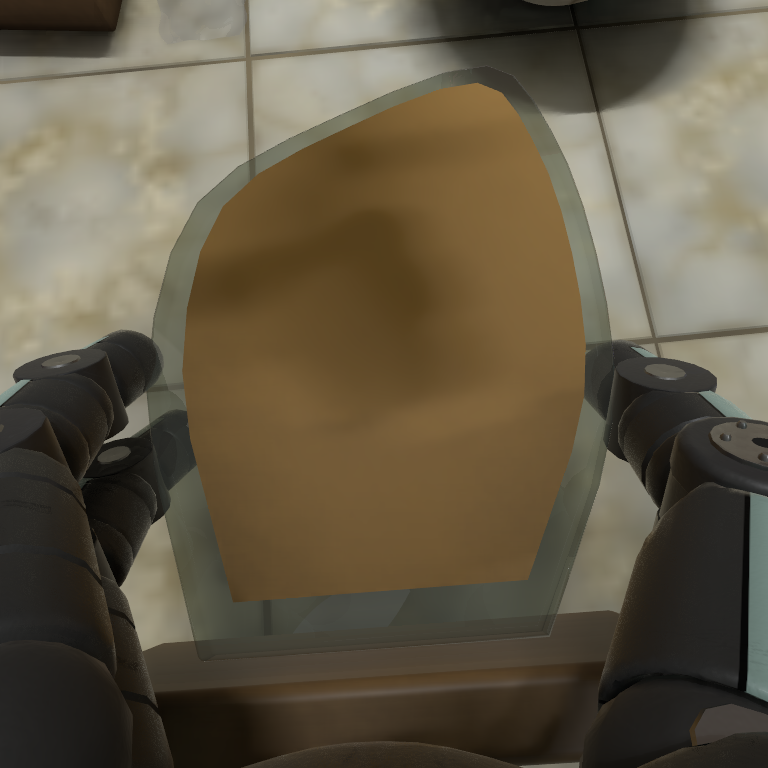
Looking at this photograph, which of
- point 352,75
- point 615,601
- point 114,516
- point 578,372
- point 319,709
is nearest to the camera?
point 319,709

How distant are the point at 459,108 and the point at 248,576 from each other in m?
0.177

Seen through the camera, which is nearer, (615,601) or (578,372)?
(578,372)

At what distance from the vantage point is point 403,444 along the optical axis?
0.424 ft

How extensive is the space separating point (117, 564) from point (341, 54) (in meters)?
0.293

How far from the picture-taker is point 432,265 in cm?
14.8

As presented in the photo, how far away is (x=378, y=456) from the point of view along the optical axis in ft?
0.422

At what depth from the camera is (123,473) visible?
12.4cm

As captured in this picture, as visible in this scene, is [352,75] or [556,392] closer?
[556,392]

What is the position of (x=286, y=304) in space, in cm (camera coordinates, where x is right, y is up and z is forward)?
(-3.2, 2.6, 14.7)

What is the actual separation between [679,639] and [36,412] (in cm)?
11.4

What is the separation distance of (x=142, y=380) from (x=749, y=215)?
30.2 centimetres

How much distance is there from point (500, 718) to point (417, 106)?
7.53 inches

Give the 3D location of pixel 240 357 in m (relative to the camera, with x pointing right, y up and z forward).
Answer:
(-0.046, 0.008, 0.142)

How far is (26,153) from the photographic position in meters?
0.257

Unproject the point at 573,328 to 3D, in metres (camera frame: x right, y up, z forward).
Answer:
(0.058, 0.017, 0.137)

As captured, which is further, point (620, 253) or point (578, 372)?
point (620, 253)

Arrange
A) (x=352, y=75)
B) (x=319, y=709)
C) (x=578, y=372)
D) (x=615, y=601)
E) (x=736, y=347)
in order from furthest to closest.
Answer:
(x=352, y=75) > (x=736, y=347) > (x=615, y=601) > (x=578, y=372) > (x=319, y=709)

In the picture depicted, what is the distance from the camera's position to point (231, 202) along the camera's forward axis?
163 mm

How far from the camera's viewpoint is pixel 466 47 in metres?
0.268

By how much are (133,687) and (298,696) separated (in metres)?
0.031

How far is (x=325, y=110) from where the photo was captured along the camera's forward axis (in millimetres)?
260

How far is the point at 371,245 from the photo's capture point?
0.500 ft
